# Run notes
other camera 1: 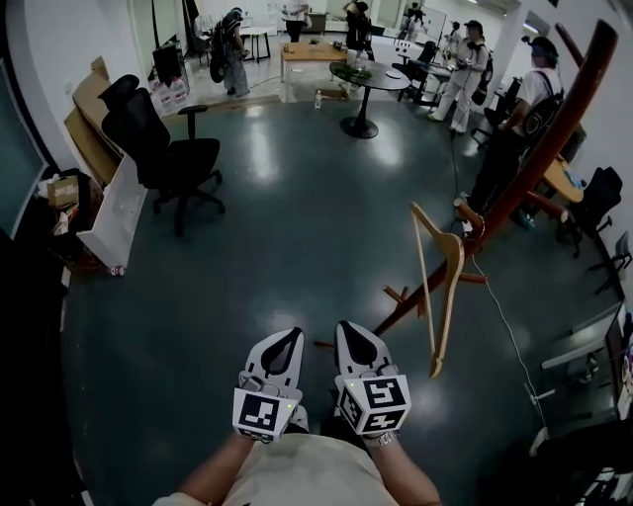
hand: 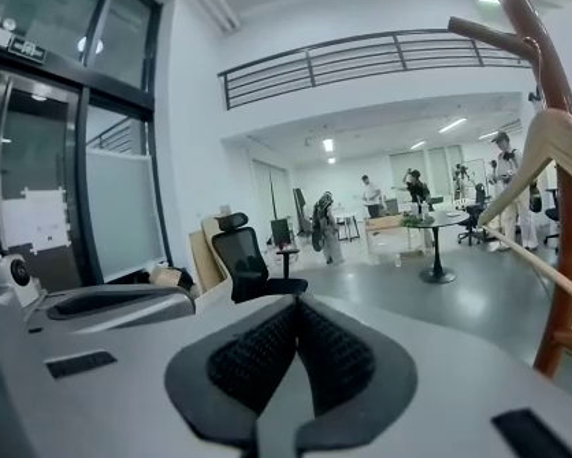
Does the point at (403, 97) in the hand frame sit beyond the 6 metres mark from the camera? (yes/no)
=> no
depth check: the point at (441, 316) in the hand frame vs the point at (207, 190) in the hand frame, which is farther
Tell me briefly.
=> My answer is the point at (207, 190) in the hand frame.
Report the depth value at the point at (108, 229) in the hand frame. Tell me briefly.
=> Estimated at 1.9 metres.
